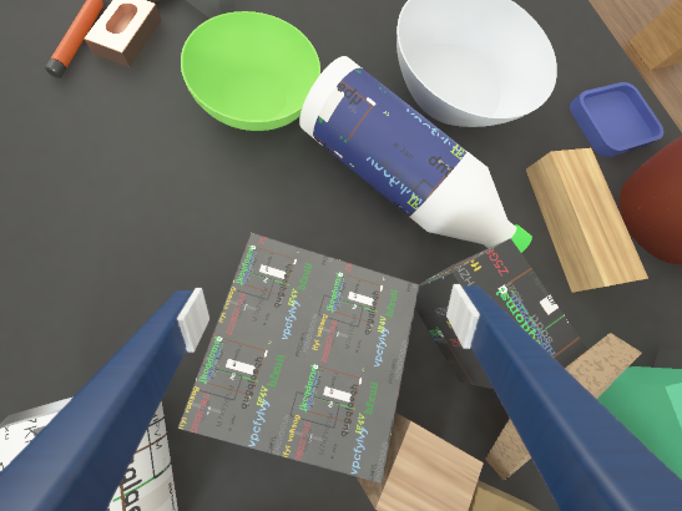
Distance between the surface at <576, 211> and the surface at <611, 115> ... 17.3 centimeters
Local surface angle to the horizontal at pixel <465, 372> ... 90°
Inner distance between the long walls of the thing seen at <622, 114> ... 6.9 centimeters
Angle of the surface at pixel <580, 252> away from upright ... 0°
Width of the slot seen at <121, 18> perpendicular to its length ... 1.7 centimeters
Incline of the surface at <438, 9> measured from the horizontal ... 60°
